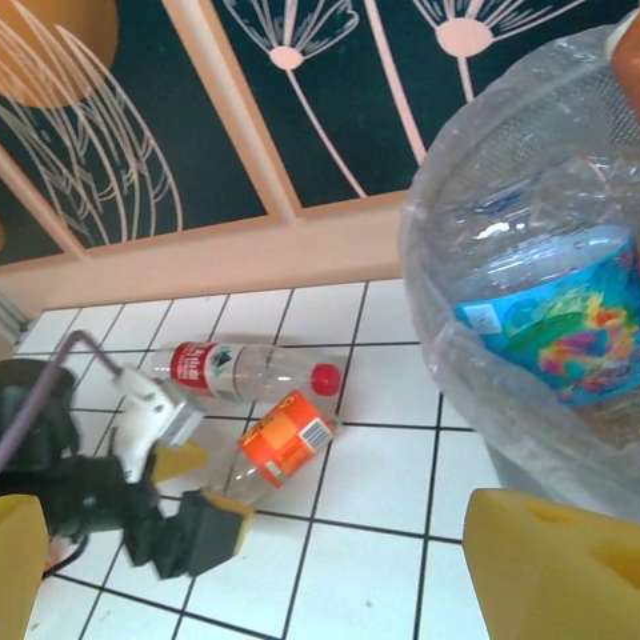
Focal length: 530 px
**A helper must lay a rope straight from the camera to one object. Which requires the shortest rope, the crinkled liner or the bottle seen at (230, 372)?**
the crinkled liner

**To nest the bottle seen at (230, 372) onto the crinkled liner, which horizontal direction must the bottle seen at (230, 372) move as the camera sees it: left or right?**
right

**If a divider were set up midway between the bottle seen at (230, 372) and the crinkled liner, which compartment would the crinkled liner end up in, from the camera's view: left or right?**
right

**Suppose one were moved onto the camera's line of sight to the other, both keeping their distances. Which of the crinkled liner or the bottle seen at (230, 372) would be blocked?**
the bottle

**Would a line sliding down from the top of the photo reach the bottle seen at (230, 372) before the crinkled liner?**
no

